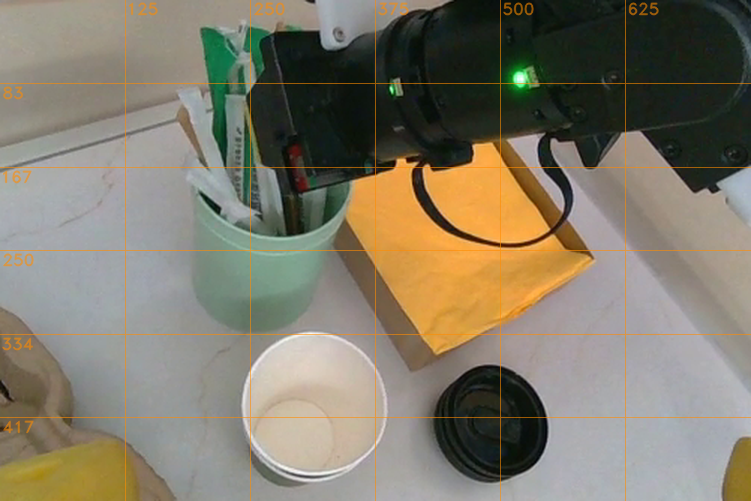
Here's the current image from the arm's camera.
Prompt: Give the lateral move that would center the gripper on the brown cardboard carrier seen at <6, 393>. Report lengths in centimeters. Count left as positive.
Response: +27.3

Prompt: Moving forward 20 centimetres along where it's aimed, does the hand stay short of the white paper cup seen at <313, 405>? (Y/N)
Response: Y.

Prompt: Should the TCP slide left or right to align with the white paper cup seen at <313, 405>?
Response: left

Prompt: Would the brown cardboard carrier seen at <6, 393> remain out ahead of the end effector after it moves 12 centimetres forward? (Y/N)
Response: Y.

